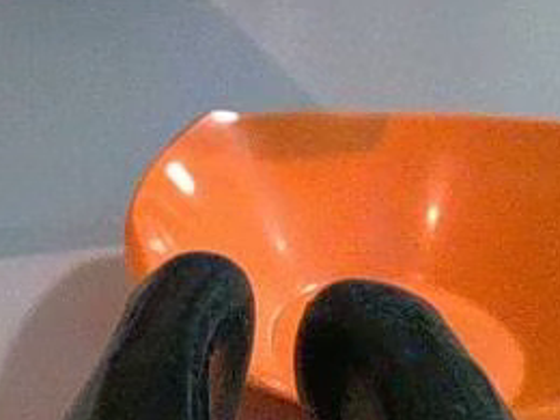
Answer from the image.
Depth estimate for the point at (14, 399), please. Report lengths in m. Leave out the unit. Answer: 0.279
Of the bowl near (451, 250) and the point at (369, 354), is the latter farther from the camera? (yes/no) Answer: no
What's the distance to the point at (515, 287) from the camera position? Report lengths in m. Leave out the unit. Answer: 0.314
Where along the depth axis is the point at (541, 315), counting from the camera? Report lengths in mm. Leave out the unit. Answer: 303
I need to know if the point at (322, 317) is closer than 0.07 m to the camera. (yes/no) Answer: no
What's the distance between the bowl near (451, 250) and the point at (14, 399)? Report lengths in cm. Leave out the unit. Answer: 16.8
